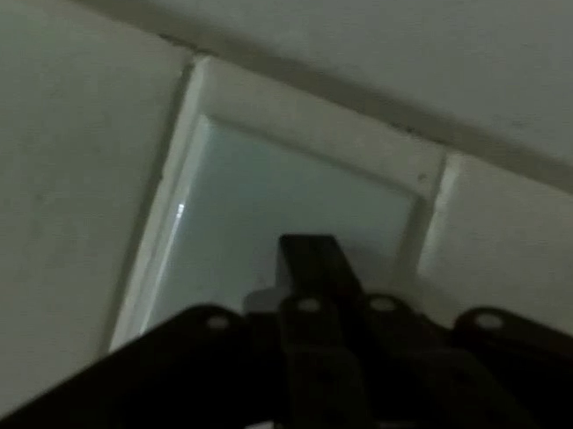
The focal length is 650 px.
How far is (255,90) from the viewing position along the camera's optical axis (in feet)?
0.58

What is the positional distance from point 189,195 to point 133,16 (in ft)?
0.16

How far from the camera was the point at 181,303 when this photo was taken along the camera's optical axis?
16.9 centimetres

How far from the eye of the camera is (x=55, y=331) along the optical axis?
16.0 centimetres

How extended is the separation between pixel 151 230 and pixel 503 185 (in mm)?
111

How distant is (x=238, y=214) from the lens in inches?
6.83

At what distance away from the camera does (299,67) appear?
0.17 m

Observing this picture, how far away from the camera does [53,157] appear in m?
0.16

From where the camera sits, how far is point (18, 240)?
0.15 metres

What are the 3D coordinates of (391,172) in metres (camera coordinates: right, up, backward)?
(0.030, 0.012, -0.195)

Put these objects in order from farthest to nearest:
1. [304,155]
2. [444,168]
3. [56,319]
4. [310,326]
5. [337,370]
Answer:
[444,168] > [304,155] > [56,319] > [310,326] > [337,370]

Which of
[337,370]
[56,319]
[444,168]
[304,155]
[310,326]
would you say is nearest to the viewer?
[337,370]

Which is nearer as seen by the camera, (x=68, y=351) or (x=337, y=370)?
(x=337, y=370)

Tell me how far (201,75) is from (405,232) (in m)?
0.07

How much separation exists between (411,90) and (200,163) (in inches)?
2.30

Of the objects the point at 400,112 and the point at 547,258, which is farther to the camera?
the point at 547,258

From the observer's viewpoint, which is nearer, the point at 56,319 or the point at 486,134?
the point at 56,319

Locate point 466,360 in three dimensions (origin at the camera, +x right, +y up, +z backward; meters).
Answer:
(0.028, -0.023, -0.107)

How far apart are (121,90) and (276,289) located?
6.5 centimetres

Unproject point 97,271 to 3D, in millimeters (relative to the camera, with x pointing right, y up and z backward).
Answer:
(-49, -15, -163)

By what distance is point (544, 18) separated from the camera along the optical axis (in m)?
0.19

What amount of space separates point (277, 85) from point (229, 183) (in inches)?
1.20

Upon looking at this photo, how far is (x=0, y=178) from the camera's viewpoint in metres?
0.15
